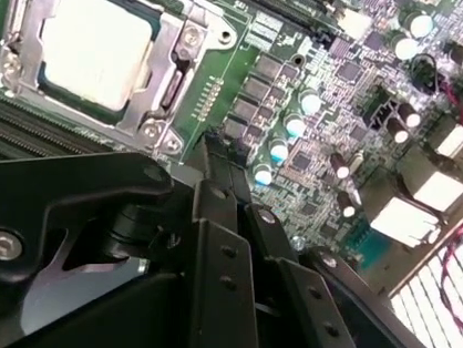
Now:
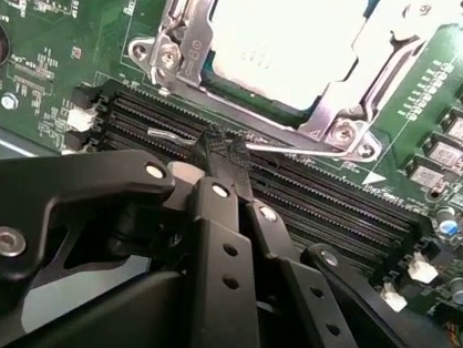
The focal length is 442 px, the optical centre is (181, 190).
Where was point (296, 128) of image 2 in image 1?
[114, 125]
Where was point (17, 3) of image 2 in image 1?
out of view
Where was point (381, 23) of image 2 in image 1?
[164, 46]
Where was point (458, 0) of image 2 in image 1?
[217, 33]
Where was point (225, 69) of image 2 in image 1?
[55, 76]
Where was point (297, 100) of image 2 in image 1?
[111, 103]
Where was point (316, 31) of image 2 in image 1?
[119, 50]
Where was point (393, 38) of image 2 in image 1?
[177, 57]
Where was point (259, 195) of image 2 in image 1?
hidden
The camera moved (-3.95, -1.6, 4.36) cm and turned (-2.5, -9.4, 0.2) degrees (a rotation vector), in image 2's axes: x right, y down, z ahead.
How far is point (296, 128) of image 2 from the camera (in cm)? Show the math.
Match in image 1: (114, 125)
Lens distortion: small
Corrected for the turn = (114, 125) rotated by (2.5, 9.4, -0.2) degrees = (187, 106)
Disparity in x = 187 - 296 = -109 px
Pixels from centre = 187 - 181 = 6 px
Depth = (focal length * move right - pixels from centre * move ahead) / disparity = (442 * (-3.95) - 6 * 4.36) / (-109) = (-1745.9 - 26.16) / (-109) = -1772.06 / (-109) = 16.3 cm
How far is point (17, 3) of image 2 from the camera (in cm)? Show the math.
Match in image 1: out of view, so can't triangulate
Depth by eye ≈ 17.2 cm
